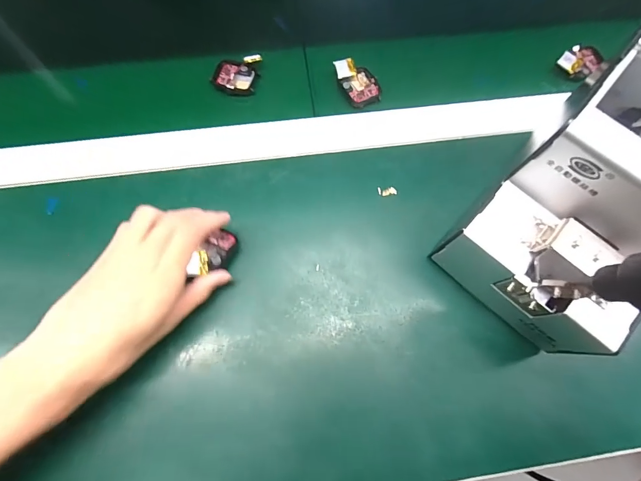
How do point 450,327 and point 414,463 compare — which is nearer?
point 414,463

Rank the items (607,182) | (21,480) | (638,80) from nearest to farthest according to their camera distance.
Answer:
(607,182), (638,80), (21,480)

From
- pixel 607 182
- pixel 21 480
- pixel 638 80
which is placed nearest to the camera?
pixel 607 182

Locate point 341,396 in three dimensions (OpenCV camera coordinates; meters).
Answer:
(0.017, 0.129, 0.292)

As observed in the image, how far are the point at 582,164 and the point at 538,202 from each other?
0.051 metres

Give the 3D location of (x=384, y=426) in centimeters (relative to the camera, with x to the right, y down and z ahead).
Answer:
(5.2, 15.0, 28.4)

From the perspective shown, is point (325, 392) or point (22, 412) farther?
point (325, 392)

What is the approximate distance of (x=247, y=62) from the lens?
373mm

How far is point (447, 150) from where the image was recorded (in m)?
0.323

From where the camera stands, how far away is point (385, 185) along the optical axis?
1.132 feet

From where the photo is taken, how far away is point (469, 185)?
0.320 m

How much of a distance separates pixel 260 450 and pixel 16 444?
0.159m

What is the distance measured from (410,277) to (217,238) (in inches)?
6.90

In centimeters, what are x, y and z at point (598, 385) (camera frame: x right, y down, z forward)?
(23.9, 12.5, 30.2)

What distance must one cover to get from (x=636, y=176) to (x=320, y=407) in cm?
26.4

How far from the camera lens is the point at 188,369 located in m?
0.294

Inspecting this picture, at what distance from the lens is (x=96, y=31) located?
0.861 metres

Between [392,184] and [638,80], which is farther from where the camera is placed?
[392,184]

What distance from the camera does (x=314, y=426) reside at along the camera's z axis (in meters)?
0.284

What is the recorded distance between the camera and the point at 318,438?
28.1 centimetres

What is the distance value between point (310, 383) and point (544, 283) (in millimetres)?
194

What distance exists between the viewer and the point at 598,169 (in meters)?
0.204

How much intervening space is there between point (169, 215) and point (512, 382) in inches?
12.45
